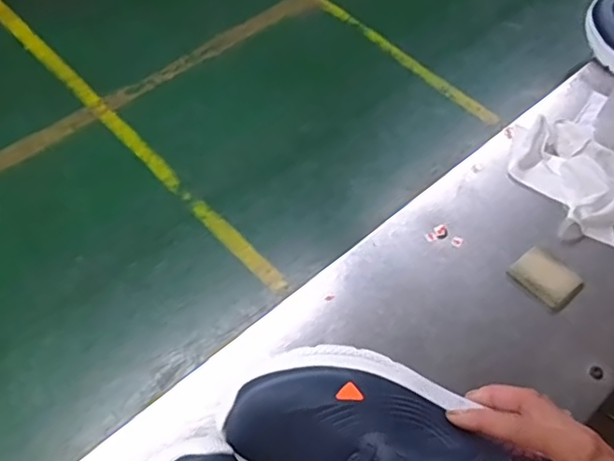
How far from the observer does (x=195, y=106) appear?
76.6 centimetres

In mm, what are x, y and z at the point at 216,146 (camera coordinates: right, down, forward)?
(-107, -99, 726)

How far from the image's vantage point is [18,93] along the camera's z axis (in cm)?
78.4

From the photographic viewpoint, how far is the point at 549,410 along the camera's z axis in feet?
1.230

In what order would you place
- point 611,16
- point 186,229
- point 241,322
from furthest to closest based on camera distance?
1. point 611,16
2. point 186,229
3. point 241,322

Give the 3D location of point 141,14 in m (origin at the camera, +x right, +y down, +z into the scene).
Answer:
(-0.230, -0.301, 0.874)

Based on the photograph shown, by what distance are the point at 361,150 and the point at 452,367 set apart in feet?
0.996

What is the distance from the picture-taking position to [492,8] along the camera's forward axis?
2.841 feet

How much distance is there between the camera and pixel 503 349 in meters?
0.521

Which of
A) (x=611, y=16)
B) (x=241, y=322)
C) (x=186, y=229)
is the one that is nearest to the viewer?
(x=241, y=322)

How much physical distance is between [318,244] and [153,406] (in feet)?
0.765

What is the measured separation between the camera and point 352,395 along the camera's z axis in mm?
372

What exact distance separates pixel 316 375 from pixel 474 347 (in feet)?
0.666

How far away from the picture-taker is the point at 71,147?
72.3cm

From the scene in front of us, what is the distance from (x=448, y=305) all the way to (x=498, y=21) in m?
0.493

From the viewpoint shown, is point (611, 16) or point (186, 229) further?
point (611, 16)

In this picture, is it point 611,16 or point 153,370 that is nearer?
point 153,370

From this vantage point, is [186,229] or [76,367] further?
[186,229]

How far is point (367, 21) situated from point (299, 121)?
0.673ft

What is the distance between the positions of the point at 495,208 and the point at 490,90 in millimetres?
225

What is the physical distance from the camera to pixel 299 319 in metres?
0.552

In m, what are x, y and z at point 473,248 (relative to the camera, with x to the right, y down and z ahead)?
(0.169, 0.019, 0.583)

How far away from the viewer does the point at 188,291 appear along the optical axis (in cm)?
59.6
